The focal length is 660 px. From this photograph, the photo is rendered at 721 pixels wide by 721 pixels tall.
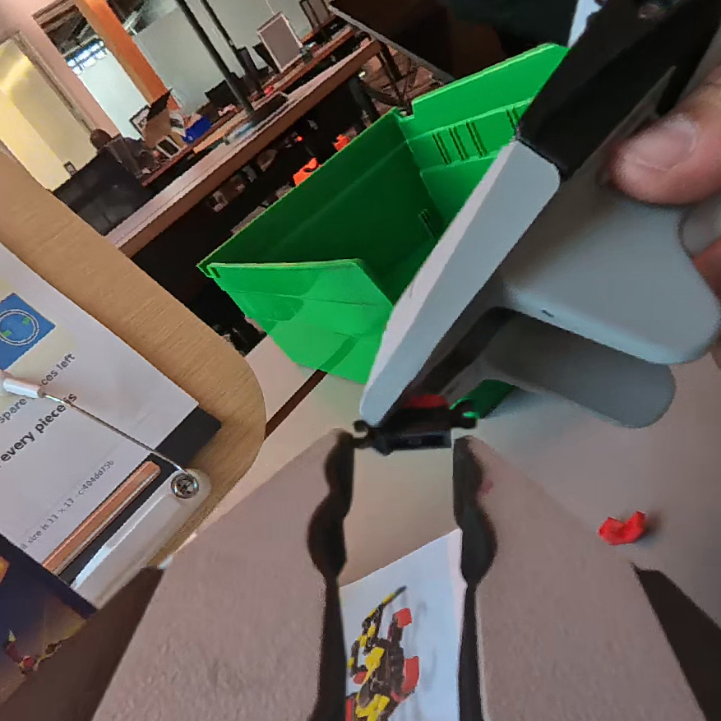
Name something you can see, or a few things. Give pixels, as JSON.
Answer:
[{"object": "green bin", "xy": [343, 259]}]

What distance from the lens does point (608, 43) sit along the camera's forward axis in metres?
0.146

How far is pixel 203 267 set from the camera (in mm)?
536

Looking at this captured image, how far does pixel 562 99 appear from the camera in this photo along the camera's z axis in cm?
14.5

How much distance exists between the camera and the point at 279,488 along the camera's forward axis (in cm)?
11.0

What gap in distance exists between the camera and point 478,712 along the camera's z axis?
0.066m

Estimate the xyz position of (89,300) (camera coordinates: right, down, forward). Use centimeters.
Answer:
(-12.5, -2.2, 33.5)

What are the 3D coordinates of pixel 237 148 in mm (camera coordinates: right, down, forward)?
(-315, -528, 1977)

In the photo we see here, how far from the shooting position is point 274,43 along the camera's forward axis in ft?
18.047

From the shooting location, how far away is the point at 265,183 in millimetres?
2076

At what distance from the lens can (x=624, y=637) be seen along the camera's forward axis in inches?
2.96
